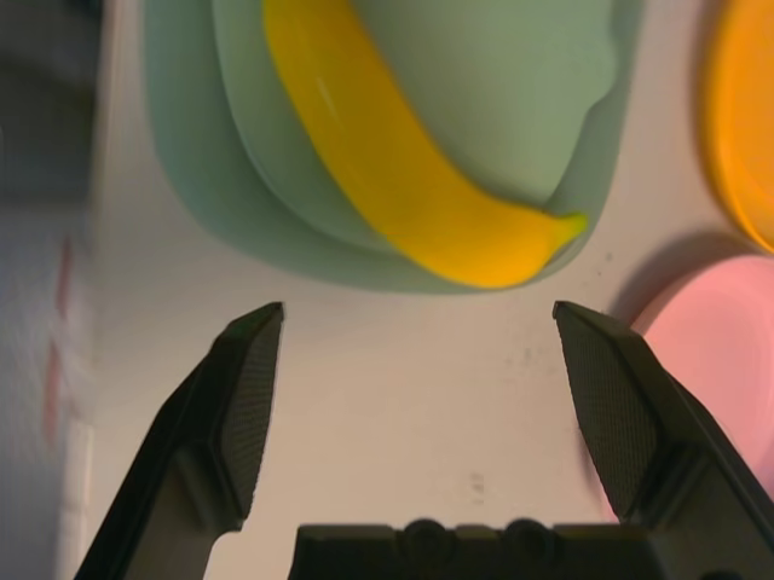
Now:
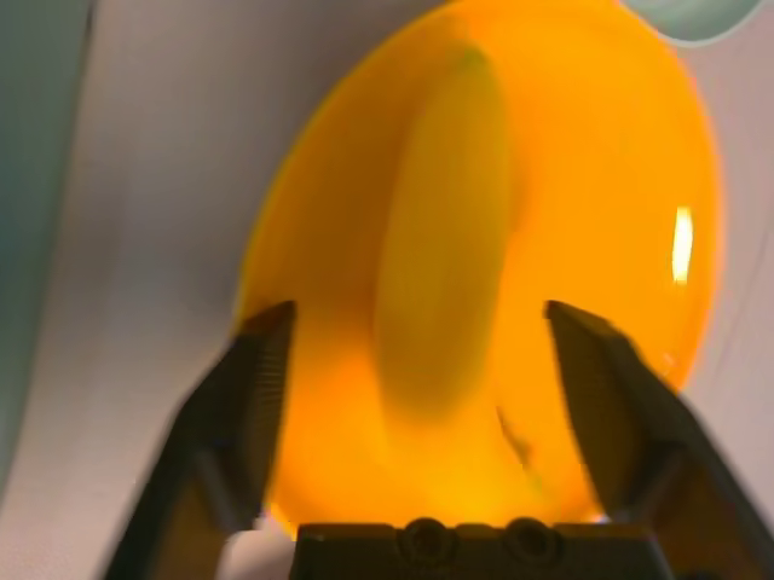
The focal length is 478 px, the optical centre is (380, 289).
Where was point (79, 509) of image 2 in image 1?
[628, 198]
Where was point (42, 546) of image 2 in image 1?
[617, 214]
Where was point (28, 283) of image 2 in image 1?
[623, 87]
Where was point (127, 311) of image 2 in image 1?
[649, 101]
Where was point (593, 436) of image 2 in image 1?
on the gripper
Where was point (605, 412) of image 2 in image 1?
on the gripper
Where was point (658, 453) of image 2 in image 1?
on the gripper
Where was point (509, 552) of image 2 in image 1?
on the gripper
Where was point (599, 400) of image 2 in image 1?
on the gripper
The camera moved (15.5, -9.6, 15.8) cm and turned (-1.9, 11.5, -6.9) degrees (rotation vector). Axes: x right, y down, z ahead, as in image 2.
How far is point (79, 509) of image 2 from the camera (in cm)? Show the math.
Match in image 1: (628, 198)
Lens distortion: small
Corrected for the turn = (628, 198) rotated by (1.9, -11.5, 6.9) degrees = (527, 212)
Disparity in x = 527 − 79 = 448 px
Pixels from centre = 527 − 380 = 147 px
Depth = (focal length × move right − pixels from centre × move ahead) ÷ disparity = (478 × 15.5 − 147 × 15.8) ÷ 448 = (7409 − 2322.6) ÷ 448 = 5086.4 ÷ 448 = 11.4 cm
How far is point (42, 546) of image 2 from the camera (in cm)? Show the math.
Match in image 1: (617, 214)
Lens distortion: small
Corrected for the turn = (617, 214) rotated by (1.9, -11.5, 6.9) degrees = (515, 225)
Disparity in x = 515 − 42 = 473 px
Pixels from centre = 515 − 380 = 135 px
Depth = (focal length × move right − pixels from centre × move ahead) ÷ disparity = (478 × 15.5 − 135 × 15.8) ÷ 473 = (7409 − 2133) ÷ 473 = 5276 ÷ 473 = 11.2 cm
